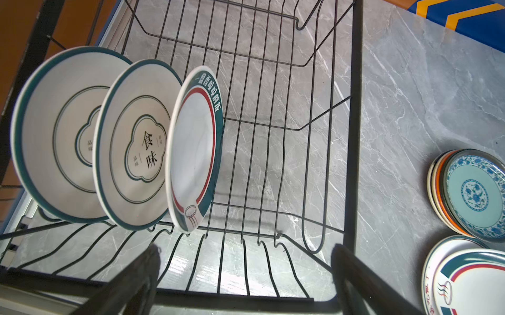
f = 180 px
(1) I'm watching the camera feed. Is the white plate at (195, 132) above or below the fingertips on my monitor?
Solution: above
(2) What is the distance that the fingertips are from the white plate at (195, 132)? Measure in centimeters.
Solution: 15.4 cm
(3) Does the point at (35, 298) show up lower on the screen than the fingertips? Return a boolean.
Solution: true
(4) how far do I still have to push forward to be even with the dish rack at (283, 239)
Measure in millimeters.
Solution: 149 mm
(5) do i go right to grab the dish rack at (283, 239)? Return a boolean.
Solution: true
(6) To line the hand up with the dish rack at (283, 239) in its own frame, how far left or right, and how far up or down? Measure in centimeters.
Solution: 6.6 cm to the right, 17.0 cm down
